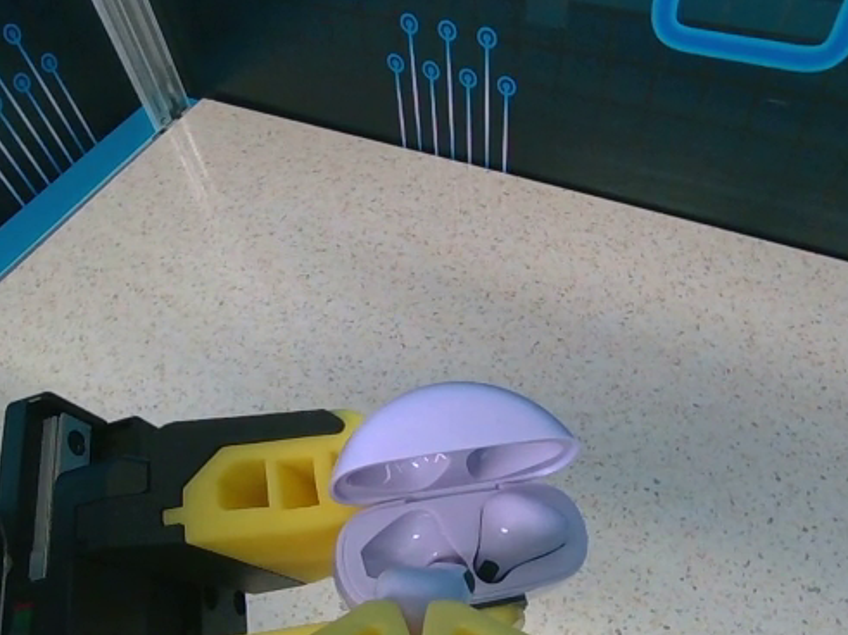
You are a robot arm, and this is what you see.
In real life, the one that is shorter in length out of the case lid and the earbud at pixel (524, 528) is the earbud.
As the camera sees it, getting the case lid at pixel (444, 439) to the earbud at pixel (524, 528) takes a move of 1.5 cm to the right, 1.7 cm down and 0.5 cm forward.
